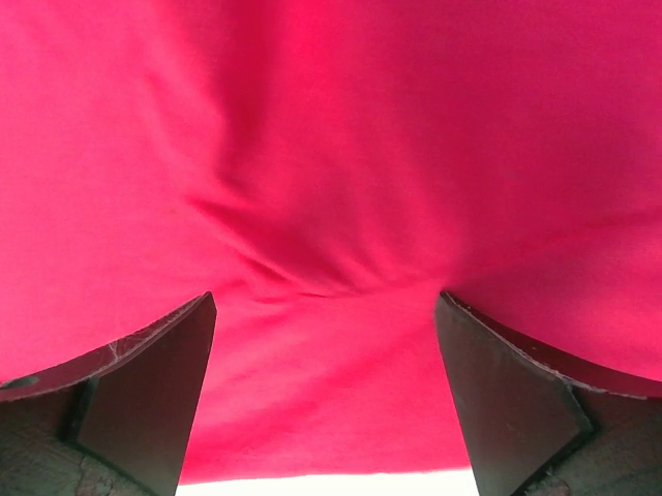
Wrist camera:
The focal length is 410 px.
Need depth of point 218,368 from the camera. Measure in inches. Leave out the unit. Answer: 8.1
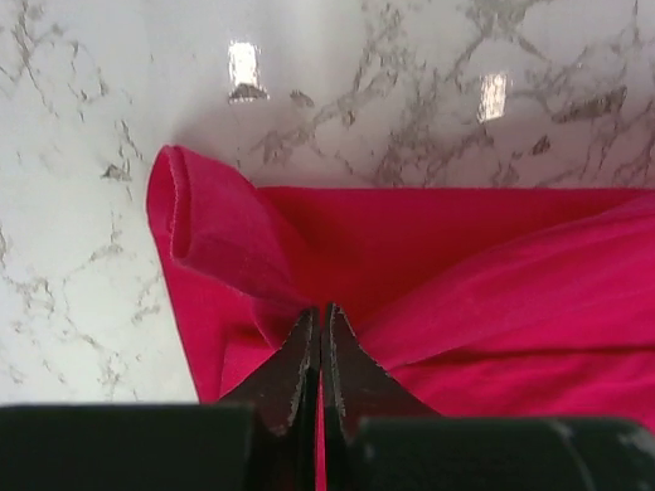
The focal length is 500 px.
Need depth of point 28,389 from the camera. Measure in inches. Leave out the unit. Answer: 9.8
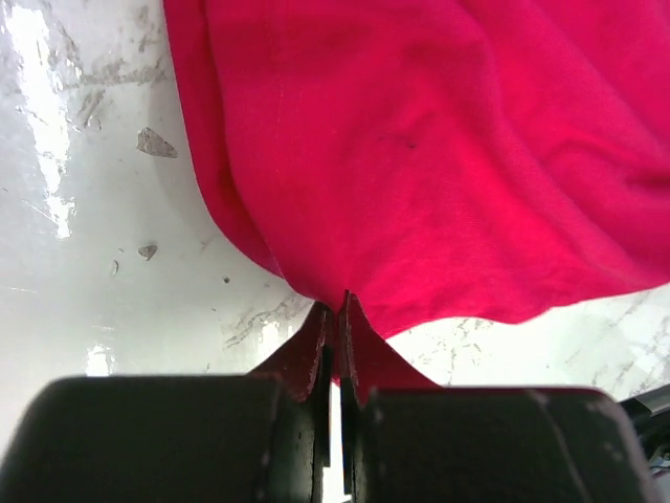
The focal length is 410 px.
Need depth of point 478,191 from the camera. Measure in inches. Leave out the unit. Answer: 6.7
